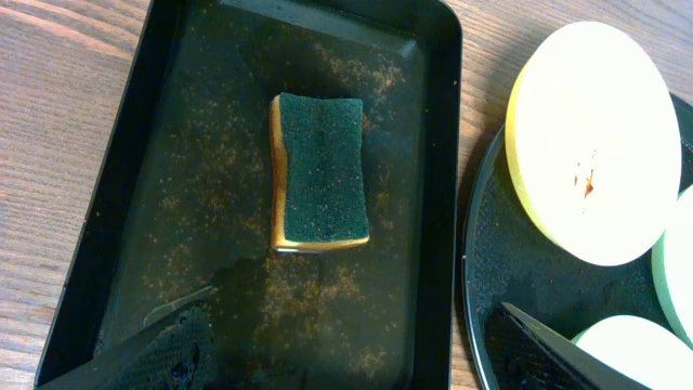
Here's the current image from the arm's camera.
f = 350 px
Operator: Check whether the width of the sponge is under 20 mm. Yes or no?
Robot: no
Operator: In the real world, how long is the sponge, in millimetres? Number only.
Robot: 89
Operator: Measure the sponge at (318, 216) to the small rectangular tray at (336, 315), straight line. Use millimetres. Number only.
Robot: 65
